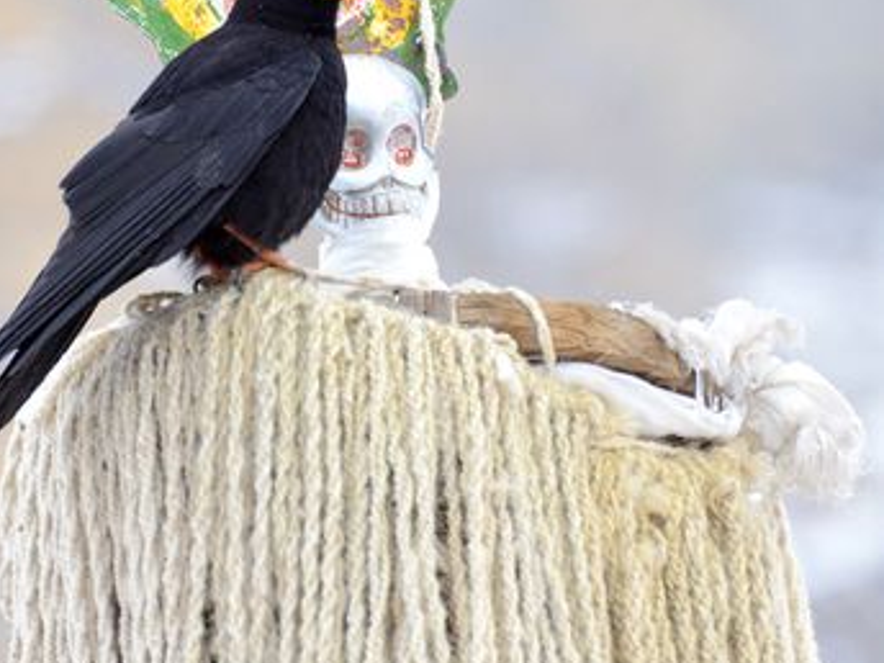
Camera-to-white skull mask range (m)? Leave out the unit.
2.2

